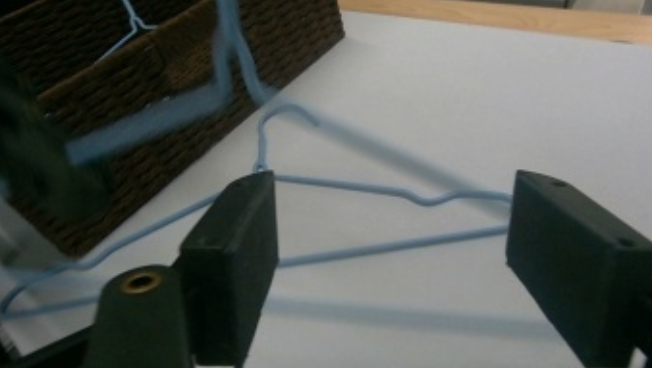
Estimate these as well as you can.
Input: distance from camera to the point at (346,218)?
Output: 31cm
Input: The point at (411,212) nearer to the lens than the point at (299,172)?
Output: yes
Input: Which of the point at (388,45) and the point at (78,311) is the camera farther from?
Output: the point at (388,45)
